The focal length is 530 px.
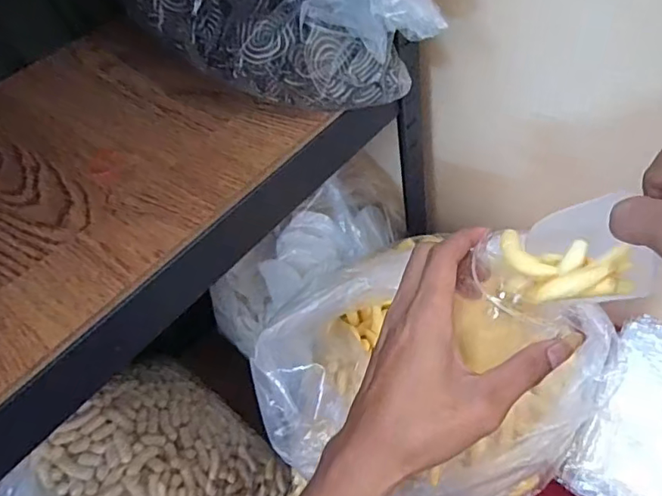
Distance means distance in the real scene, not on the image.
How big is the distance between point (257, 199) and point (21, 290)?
0.533 feet

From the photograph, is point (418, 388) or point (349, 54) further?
point (349, 54)

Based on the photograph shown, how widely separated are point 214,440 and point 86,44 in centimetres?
45.8

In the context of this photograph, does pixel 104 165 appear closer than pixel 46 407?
No

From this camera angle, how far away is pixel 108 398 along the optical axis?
0.656 m

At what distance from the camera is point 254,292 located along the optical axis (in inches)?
26.92

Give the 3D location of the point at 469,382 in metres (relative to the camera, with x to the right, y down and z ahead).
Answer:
(0.074, 0.070, 0.276)

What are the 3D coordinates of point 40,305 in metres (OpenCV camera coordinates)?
(-0.181, 0.036, 0.365)

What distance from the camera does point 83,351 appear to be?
352 millimetres

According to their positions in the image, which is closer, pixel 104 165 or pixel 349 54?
pixel 349 54

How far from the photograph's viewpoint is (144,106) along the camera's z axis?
1.638 feet

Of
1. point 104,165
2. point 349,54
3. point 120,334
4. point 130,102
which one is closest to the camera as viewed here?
point 120,334

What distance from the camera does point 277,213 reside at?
17.01 inches

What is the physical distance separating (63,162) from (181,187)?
0.112 m

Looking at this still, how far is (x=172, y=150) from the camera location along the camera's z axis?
453mm

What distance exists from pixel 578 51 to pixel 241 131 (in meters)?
0.307

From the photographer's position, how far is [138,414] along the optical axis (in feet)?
2.147

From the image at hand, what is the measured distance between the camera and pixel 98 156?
0.459 meters

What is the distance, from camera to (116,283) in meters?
0.361

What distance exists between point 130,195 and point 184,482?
363 millimetres

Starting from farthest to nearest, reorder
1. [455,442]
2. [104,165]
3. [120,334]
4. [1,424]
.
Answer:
[104,165]
[120,334]
[1,424]
[455,442]

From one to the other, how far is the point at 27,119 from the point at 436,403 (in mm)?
432

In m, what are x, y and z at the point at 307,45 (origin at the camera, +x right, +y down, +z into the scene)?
(-0.015, -0.147, 0.388)
